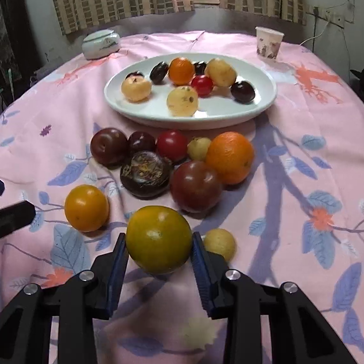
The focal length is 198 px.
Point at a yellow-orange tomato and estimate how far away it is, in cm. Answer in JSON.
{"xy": [158, 240], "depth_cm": 10.0}
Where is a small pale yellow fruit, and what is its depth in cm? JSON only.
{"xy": [219, 244], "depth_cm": 12.1}
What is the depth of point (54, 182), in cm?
20.5
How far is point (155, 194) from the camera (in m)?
0.167
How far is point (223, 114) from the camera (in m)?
0.228
